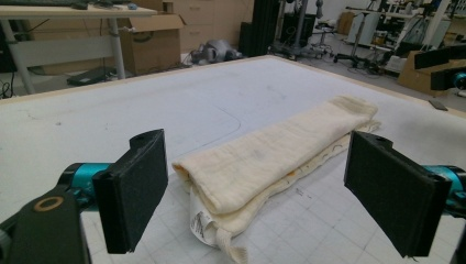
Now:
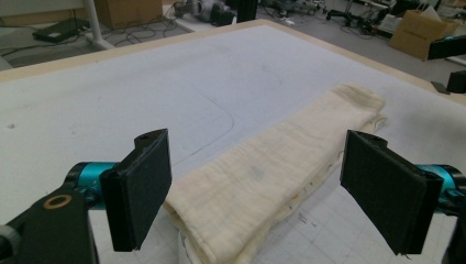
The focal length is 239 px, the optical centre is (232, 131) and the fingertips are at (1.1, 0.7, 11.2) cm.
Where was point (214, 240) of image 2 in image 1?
[220, 195]
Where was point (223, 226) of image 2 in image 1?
[227, 189]
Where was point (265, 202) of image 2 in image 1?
[264, 173]
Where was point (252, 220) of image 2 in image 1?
[252, 185]
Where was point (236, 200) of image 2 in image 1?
[240, 173]
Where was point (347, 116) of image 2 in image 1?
[342, 118]
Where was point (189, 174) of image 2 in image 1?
[200, 152]
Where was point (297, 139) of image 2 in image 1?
[294, 132]
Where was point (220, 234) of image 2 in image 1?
[225, 193]
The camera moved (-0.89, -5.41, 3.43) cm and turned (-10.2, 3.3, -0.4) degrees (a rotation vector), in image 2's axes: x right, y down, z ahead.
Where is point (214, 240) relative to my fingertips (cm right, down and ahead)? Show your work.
Same point in image 1: (220, 195)
Lens distortion: small
Corrected for the turn = (220, 195) rotated by (10.2, -3.3, 0.4) degrees = (206, 151)
Shift in y = 151 - 240 = -89 px
Pixels from centre = 151 - 131 = 20 px
Depth = (focal length * move down - pixels from centre * move ahead) / shift = (239 * (-5.41) - 20 * 3.43) / (-89) = (-1292.99 - 68.6) / (-89) = -1361.59 / (-89) = 15.3 cm
Right of the camera = (x - centre x) * depth / focal length = (214 - 232) * 15.3 / 239 = -1.2 cm
Down from the camera = (y - centre y) * depth / focal length = (240 - 131) * 15.3 / 239 = 7.0 cm
From the fingertips = (right, down, depth) - fingertips = (-1.2, 7.0, 15.3) - (1.1, 0.7, 11.2) = (-2.3, 6.3, 4.1) cm
Between the fingers? no
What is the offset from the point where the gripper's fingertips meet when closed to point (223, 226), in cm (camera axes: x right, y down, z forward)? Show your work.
Same point in image 1: (227, 189)
Lens distortion: small
Corrected for the turn = (227, 189) rotated by (10.2, -3.3, 0.4) degrees = (213, 145)
Shift in y = 145 - 226 = -81 px
Pixels from centre = 145 - 131 = 14 px
Depth = (focal length * move down - pixels from centre * move ahead) / shift = (239 * (-5.41) - 14 * 3.43) / (-81) = (-1292.99 - 48.02) / (-81) = -1341.01 / (-81) = 16.6 cm
Right of the camera = (x - centre x) * depth / focal length = (223 - 232) * 16.6 / 239 = -0.6 cm
Down from the camera = (y - centre y) * depth / focal length = (226 - 131) * 16.6 / 239 = 6.6 cm
From the fingertips = (right, down, depth) - fingertips = (-0.6, 6.6, 16.6) - (1.1, 0.7, 11.2) = (-1.7, 5.9, 5.4) cm
Between the fingers? no
